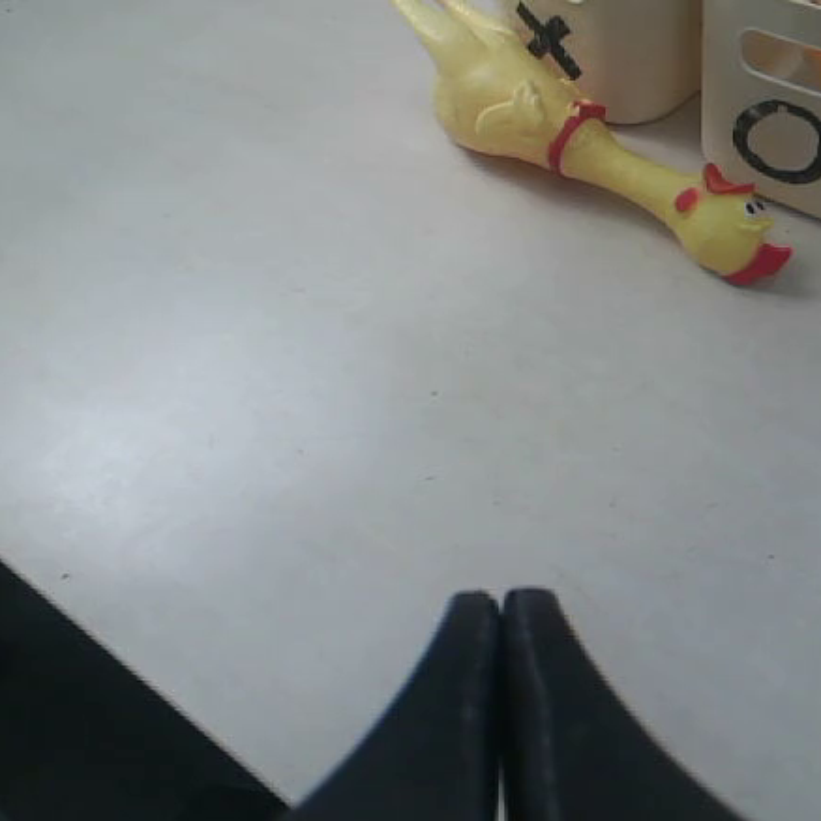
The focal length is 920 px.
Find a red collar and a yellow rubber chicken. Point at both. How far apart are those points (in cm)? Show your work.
Red collar: pixel (589, 111), depth ~ 58.4 cm
Yellow rubber chicken: pixel (501, 104), depth ~ 58.4 cm
Offset in the image plane ~ 5.6 cm
Depth offset = 58.4 - 58.4 = 0.0 cm
Straight-line distance = sqrt(offset in the image plane**2 + depth offset**2) = sqrt(5.6**2 + 0.0**2) = 5.6 cm
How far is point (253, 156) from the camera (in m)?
0.685
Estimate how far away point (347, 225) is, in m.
0.626
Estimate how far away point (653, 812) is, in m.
0.069
